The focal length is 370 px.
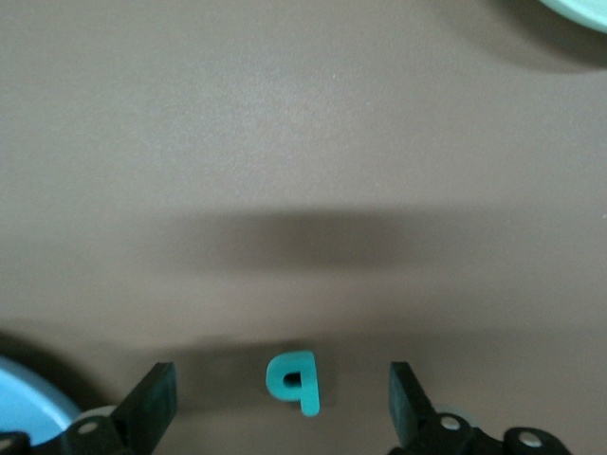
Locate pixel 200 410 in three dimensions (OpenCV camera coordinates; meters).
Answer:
(-0.055, 0.093, 0.190)

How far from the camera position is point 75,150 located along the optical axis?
0.555ft

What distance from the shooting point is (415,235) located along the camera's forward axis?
18.1 centimetres

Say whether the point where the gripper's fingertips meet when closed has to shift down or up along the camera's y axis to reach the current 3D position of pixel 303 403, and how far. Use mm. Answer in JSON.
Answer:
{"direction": "down", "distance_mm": 24}

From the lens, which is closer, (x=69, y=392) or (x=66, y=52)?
(x=66, y=52)

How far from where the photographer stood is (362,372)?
0.626 ft

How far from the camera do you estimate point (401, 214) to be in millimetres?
179

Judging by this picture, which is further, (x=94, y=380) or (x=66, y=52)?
(x=94, y=380)

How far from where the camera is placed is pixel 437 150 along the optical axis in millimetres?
175

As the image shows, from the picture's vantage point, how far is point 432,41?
6.61 inches

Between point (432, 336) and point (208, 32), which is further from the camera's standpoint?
point (432, 336)

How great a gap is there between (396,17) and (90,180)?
0.161 metres

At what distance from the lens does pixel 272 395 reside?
0.191m

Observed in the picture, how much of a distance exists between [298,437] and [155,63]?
7.85 inches

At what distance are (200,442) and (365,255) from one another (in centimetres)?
13.1

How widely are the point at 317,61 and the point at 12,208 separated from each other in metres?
0.158

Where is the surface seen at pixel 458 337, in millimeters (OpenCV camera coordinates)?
(79, 55, 190)

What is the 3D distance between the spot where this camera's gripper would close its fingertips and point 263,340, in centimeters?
2.6

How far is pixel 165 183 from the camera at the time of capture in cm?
17.3

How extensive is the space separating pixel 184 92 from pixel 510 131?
155 millimetres

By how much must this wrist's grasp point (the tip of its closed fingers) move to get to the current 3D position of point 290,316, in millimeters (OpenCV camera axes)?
(2, -20, 21)

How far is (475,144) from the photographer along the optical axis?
176mm

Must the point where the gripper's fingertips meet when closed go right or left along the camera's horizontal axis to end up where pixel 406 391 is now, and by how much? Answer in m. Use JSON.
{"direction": "right", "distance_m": 0.044}

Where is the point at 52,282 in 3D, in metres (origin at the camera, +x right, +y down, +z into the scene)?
(-0.123, 0.024, 0.177)

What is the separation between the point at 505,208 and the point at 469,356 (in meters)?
0.079
